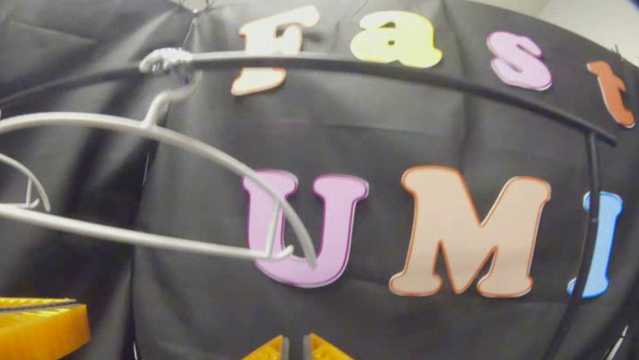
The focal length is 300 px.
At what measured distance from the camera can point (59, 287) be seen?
1.376ft

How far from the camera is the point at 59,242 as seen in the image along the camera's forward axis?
43.5cm

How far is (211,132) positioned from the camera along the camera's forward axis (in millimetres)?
734

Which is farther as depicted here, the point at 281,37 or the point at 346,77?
the point at 281,37

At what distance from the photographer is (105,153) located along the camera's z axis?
57.6cm

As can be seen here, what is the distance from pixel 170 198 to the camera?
0.695 meters

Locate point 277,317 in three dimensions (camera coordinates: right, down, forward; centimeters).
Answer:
(-9.4, 35.2, 57.7)

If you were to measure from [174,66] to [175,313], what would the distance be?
69.2 centimetres

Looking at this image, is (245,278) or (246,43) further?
(246,43)

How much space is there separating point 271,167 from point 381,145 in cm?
25.6

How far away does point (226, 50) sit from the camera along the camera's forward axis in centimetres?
81.8

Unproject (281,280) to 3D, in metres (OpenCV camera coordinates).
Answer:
(-0.084, 0.254, 0.602)

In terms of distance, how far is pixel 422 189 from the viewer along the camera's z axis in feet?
1.787

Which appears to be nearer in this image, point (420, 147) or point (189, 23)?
point (420, 147)

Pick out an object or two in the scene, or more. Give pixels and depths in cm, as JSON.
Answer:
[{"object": "rail", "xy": [330, 61], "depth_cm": 22.6}]

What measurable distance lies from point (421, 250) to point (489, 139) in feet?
1.058

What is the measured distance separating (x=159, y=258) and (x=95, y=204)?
24.4 centimetres

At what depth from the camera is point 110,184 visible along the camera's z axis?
59.3 cm
